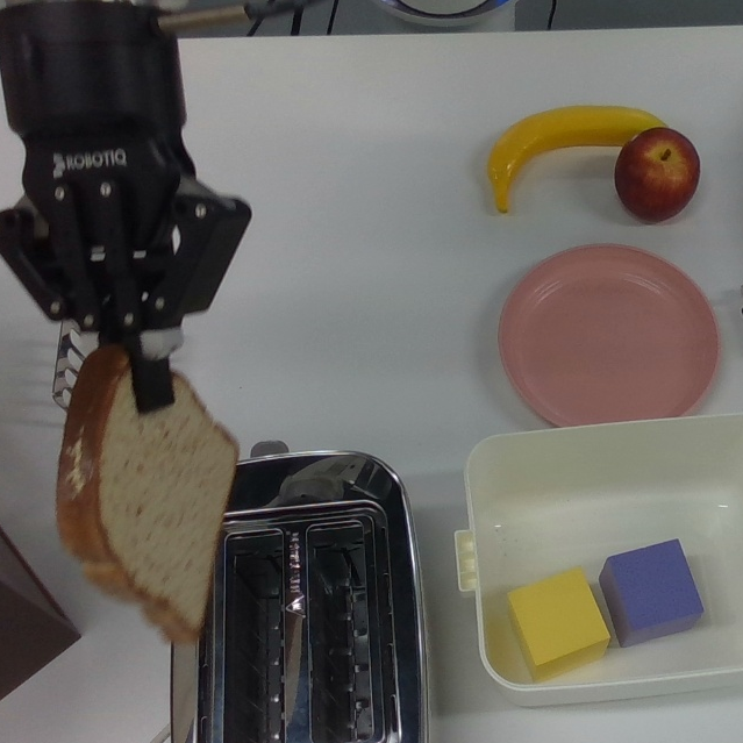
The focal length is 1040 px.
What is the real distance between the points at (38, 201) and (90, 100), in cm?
6.7
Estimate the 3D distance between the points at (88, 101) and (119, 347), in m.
0.11
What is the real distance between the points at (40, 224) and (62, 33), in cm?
9.8
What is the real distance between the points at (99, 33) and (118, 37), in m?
0.007
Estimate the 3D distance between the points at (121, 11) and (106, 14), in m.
0.006
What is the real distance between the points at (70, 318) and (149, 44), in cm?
13.0
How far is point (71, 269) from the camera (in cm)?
46.2
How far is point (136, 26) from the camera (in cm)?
43.2
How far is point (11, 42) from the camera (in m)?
0.43
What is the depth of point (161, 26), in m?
0.45
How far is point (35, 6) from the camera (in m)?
0.44
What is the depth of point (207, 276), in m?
0.47
